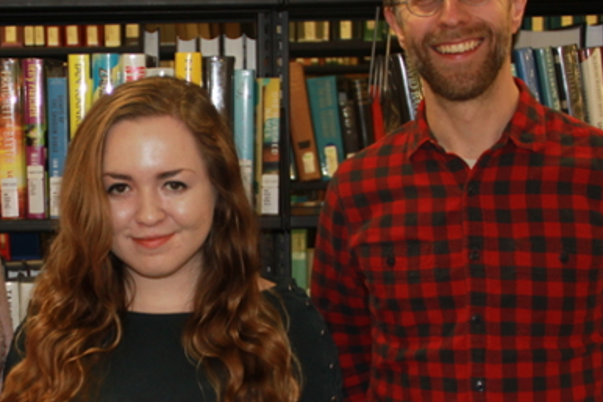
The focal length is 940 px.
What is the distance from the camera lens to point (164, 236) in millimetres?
1513

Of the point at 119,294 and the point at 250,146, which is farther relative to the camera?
the point at 250,146

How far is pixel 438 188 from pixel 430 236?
0.32ft

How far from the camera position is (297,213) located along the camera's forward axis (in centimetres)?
243

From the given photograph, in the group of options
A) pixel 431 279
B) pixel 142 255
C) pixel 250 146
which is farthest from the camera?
pixel 250 146

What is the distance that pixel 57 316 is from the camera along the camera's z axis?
59.7 inches

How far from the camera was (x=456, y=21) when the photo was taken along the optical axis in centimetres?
179

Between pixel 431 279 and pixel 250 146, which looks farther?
pixel 250 146

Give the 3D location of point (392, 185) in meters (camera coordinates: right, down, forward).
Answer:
(0.17, -0.03, 1.87)

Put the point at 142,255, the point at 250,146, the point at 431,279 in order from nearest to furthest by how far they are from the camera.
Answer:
the point at 142,255 → the point at 431,279 → the point at 250,146

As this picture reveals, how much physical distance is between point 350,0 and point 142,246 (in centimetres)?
112

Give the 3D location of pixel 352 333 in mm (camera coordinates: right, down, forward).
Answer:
(102, 274, 1963)

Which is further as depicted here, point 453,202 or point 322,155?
point 322,155

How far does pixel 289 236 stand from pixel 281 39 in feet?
1.64

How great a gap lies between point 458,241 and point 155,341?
606 millimetres

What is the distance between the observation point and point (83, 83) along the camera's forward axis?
2.33 meters

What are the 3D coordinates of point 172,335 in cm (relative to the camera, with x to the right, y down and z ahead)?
(-21, 22, 154)

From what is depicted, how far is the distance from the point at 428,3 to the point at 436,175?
0.32 meters

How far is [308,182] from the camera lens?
8.08 feet

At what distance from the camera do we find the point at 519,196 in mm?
1825

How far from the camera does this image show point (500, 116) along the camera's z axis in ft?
6.13

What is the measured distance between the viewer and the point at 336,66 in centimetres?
314

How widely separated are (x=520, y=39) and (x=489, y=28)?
95cm
